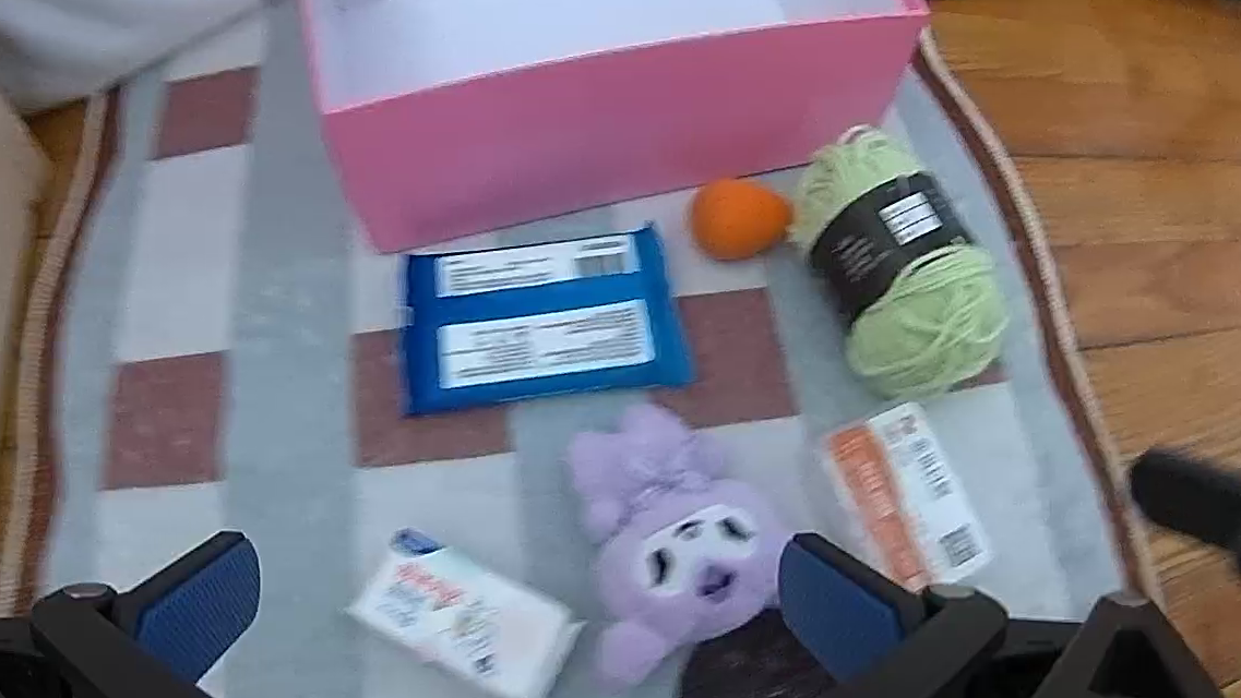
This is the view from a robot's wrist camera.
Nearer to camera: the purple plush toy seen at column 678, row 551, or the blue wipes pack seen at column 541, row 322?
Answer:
the purple plush toy
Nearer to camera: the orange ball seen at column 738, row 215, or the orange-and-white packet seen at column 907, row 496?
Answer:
the orange-and-white packet
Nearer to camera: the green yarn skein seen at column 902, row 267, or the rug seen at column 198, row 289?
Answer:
the green yarn skein
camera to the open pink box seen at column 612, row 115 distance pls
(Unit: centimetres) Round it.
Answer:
roughly 34 cm
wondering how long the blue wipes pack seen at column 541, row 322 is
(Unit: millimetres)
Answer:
roughly 124 mm
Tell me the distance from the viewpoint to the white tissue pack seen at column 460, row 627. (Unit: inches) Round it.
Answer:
roughly 12 in
